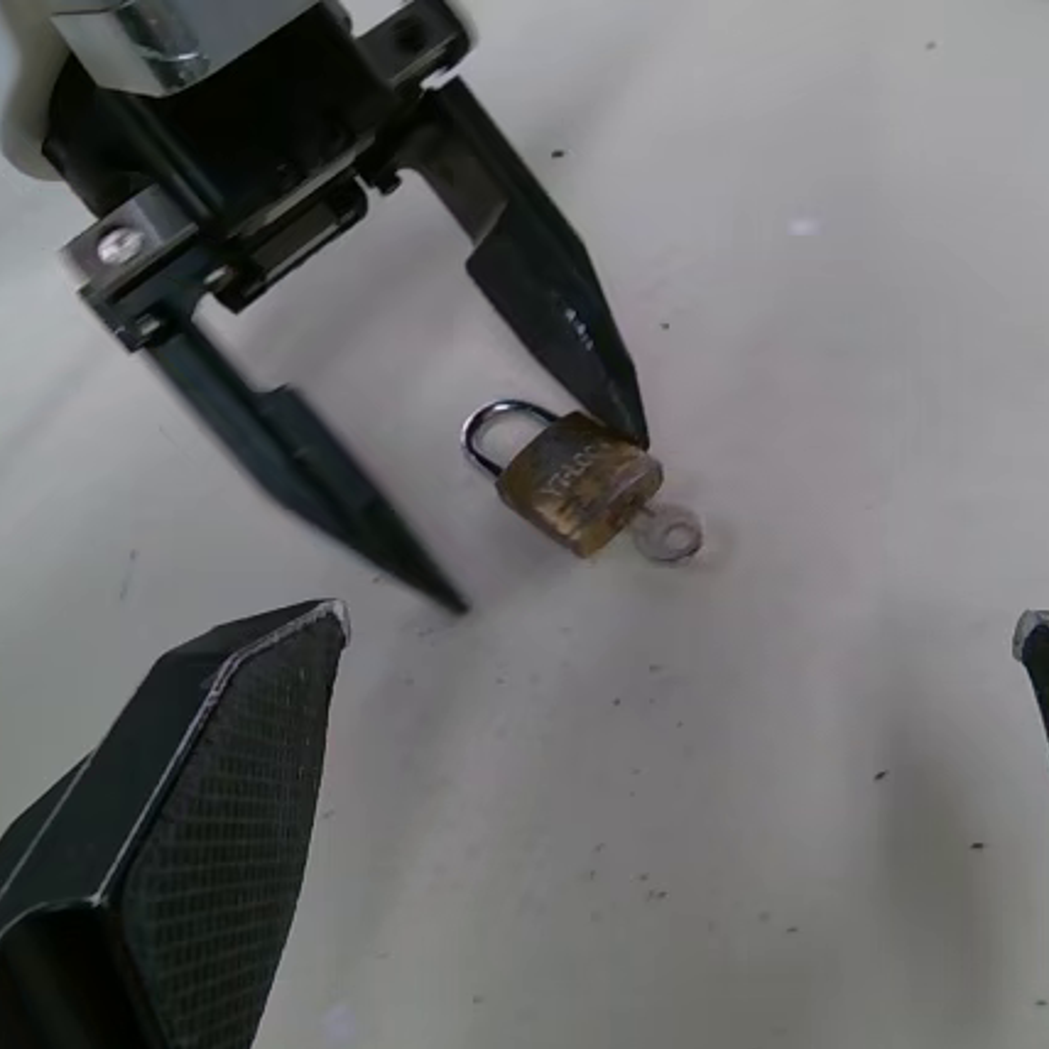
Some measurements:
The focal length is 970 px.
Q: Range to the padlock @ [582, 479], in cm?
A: Around 17.2 cm
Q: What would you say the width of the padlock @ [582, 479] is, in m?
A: Around 0.022 m
